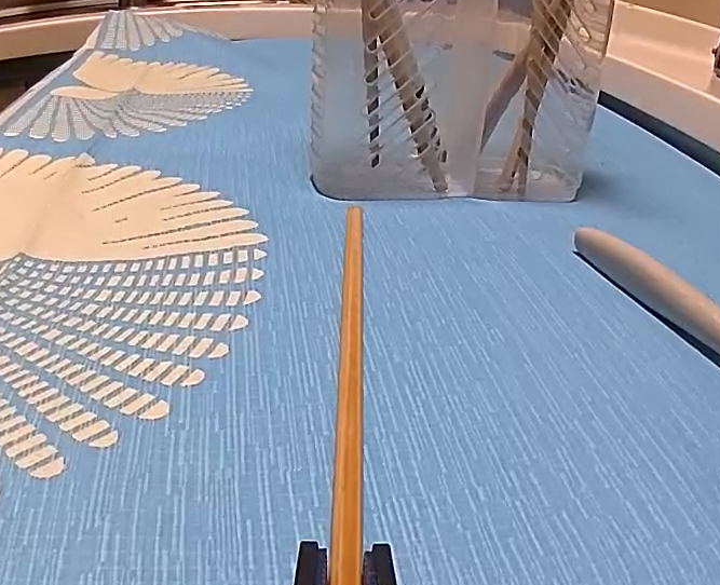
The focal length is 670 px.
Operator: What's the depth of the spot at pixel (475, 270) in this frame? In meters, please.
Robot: Roughly 0.252 m.
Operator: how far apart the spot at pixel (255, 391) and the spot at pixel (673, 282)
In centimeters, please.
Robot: Roughly 15.8 cm.
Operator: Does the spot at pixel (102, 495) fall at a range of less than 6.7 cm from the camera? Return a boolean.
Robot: False
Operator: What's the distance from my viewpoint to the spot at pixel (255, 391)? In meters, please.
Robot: Roughly 0.178 m.
